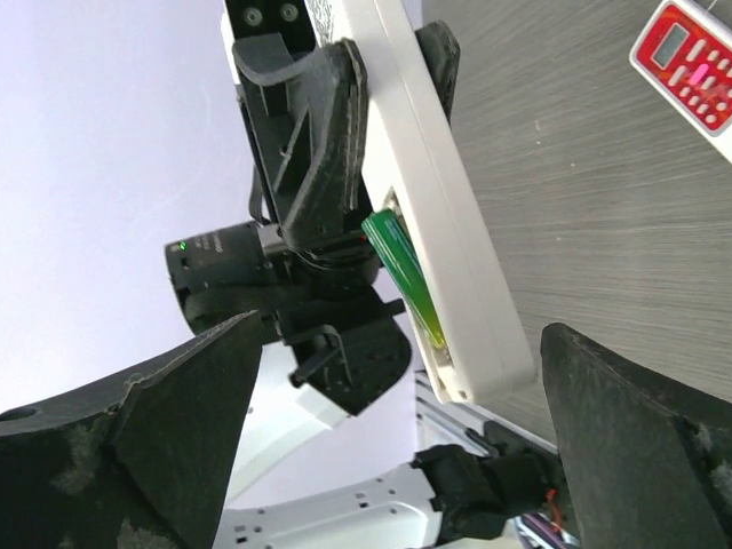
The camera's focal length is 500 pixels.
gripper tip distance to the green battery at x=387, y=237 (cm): 3.0
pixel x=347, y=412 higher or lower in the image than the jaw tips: lower
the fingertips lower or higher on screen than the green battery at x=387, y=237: lower
